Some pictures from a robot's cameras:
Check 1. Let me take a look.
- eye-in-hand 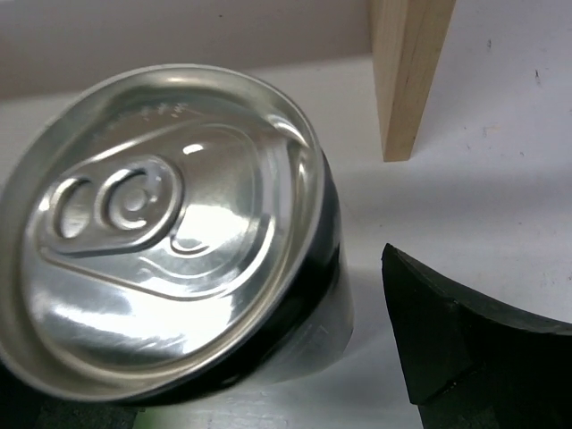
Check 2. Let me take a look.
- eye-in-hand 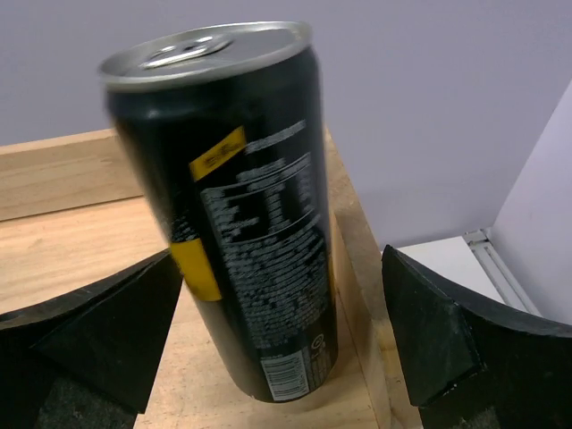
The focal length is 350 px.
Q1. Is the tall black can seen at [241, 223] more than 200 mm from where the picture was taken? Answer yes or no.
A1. No

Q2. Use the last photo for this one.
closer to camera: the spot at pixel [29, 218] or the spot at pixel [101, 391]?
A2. spot at pixel [101, 391]

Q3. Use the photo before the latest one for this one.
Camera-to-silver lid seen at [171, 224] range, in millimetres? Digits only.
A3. 53

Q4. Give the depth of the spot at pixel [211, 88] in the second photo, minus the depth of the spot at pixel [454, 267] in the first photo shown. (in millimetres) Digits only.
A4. -104

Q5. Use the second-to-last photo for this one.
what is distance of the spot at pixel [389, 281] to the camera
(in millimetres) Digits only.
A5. 138

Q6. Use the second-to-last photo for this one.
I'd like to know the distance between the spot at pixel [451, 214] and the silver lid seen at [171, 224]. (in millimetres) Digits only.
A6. 174

